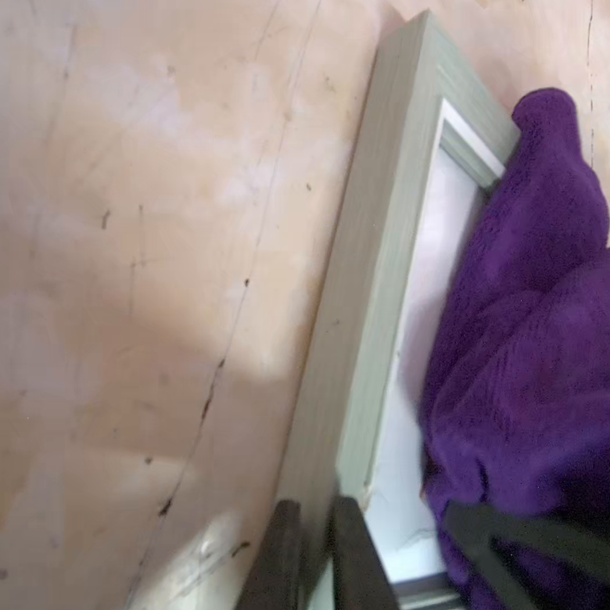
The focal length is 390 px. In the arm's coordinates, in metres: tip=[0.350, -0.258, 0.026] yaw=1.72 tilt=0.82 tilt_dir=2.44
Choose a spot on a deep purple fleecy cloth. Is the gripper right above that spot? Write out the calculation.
Deep purple fleecy cloth: at (552, 426)
Going straight down, the gripper lands at: (310, 518)
Gap right in the image ≈ 0.061 m
Gap up in the image ≈ 0.017 m
Image right, in the arm's axes = (cos(yaw), sin(yaw)) = (cos(1.72), sin(1.72)) = (-0.149, 0.989)
Image up, in the arm's axes = (-sin(yaw), cos(yaw)) = (-0.989, -0.149)
Move = gap right × image right + gap up × image up = 0.061 × (-0.149, 0.989) + 0.017 × (-0.989, -0.149) = (-0.026, 0.058) m
Goal = tip + move = (0.350, -0.258) + (-0.026, 0.058) = (0.324, -0.200) m
Length of the move = √((-0.026)² + 0.058²) = 0.064 m
Lined up (within 0.02 m)? 0.064 ≥ 0.02, so no
